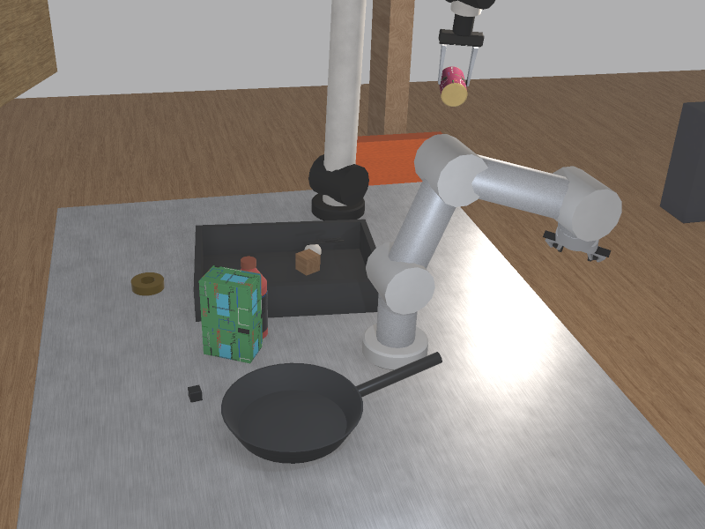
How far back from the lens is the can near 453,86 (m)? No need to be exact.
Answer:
roughly 2.3 metres
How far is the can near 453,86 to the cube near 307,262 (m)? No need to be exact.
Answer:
roughly 0.8 metres
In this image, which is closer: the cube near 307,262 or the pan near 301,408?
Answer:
the pan
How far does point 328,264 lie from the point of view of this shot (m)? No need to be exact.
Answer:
roughly 1.9 metres
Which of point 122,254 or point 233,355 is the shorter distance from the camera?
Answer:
point 233,355
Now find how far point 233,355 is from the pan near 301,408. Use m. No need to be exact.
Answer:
roughly 0.2 metres
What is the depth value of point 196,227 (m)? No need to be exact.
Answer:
roughly 1.9 metres
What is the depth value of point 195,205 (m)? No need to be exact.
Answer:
roughly 2.2 metres
